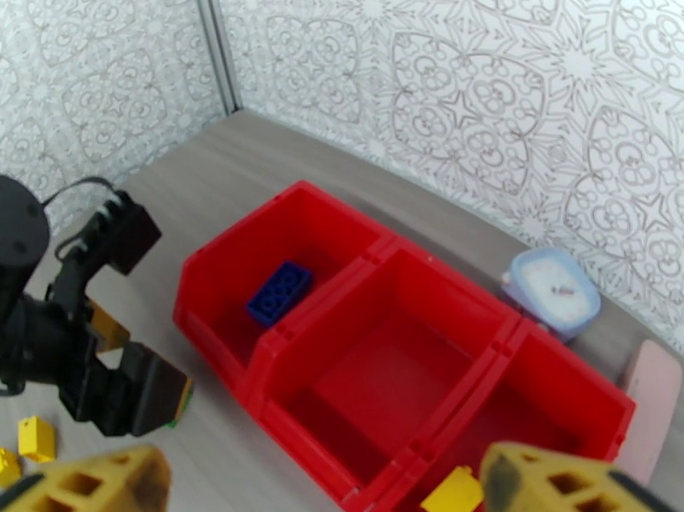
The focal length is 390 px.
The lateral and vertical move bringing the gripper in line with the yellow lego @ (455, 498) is 8.3 centimetres to the right and 14.6 centimetres down.
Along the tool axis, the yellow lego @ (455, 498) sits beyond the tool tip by 6.8 centimetres.
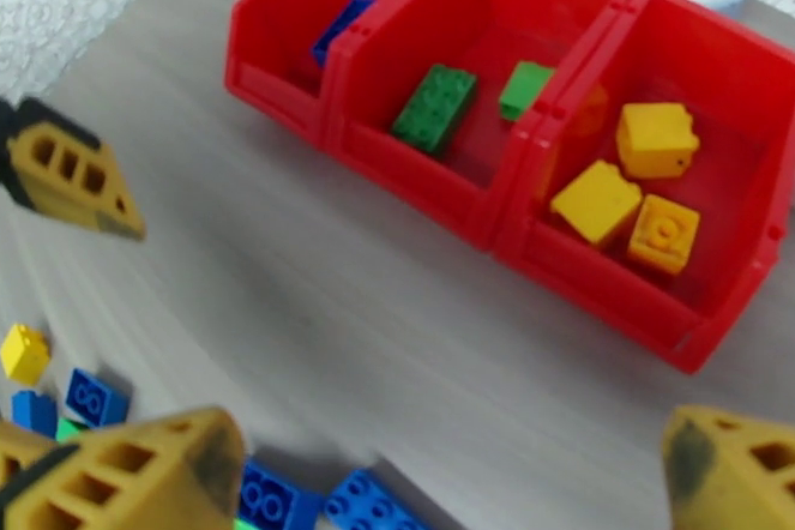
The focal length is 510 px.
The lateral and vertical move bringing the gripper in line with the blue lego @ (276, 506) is 9.3 centimetres to the left and 14.4 centimetres down.
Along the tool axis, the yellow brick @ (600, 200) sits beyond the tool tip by 16.2 centimetres.
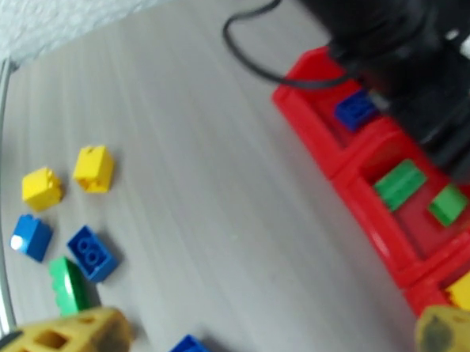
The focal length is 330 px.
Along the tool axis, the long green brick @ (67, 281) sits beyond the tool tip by 10.6 centimetres.
